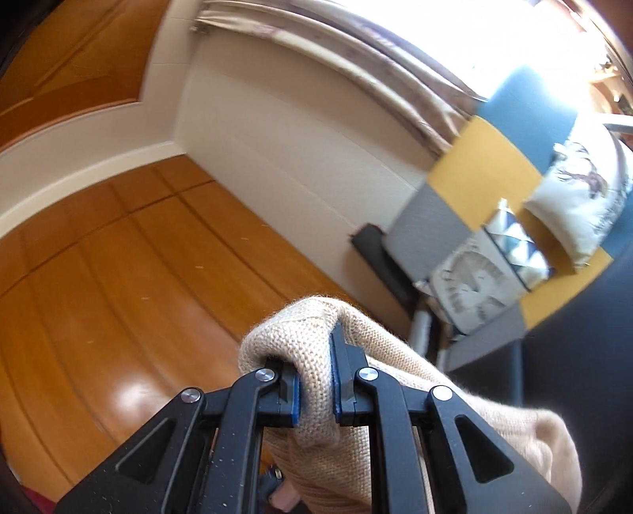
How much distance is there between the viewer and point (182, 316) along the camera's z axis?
1010mm

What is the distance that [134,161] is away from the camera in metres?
1.427

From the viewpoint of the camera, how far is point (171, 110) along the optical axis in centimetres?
149.5

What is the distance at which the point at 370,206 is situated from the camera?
4.151 feet

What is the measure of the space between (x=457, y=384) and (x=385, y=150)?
1.057 metres

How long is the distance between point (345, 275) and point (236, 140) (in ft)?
3.911

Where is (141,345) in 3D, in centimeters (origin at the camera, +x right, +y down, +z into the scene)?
(-74.3, 34.7, 82.4)

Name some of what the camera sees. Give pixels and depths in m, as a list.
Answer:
- beige knit sweater [317,336]: 0.091 m

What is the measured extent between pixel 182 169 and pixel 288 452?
2.040 metres

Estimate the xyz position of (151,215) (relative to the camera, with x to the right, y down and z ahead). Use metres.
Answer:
(-0.999, -0.307, 1.250)

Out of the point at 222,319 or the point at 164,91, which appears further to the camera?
the point at 164,91

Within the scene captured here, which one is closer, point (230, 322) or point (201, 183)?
point (230, 322)

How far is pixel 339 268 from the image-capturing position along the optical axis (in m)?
1.561

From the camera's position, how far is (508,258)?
62.5 cm

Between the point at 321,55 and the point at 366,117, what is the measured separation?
39.3cm

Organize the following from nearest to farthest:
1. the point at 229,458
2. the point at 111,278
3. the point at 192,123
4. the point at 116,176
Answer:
the point at 229,458 → the point at 111,278 → the point at 116,176 → the point at 192,123

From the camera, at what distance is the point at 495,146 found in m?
0.625

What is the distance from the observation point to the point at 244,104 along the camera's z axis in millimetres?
1302
